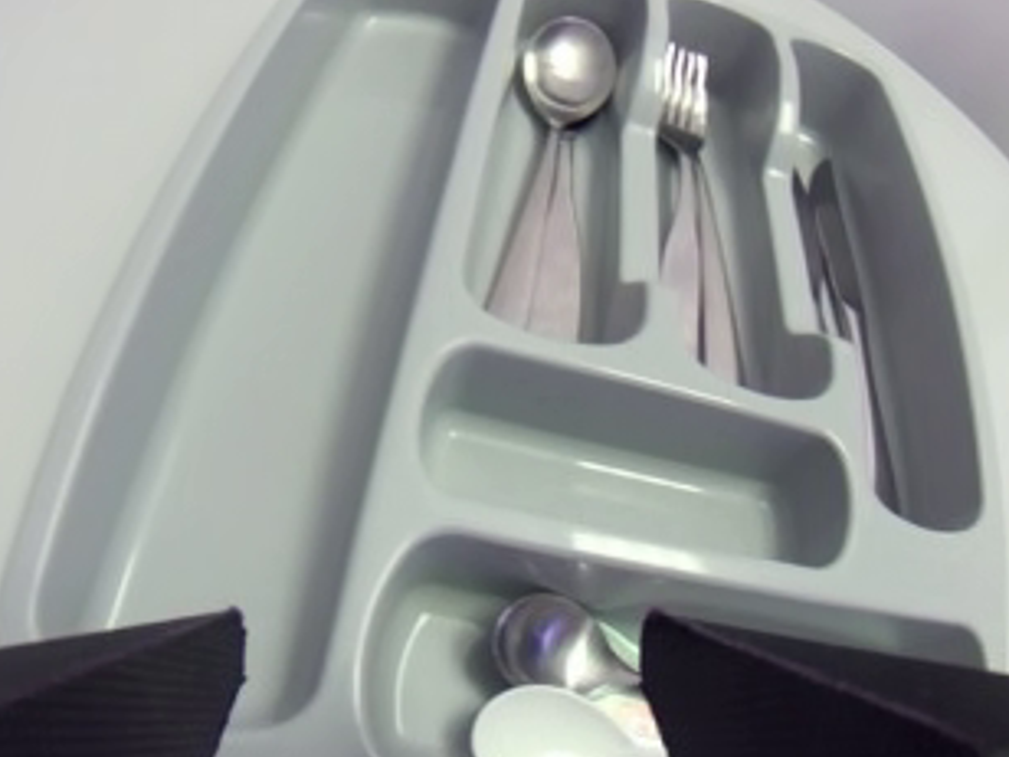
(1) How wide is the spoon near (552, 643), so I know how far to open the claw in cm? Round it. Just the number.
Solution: 2
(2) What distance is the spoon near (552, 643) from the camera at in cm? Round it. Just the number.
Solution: 19
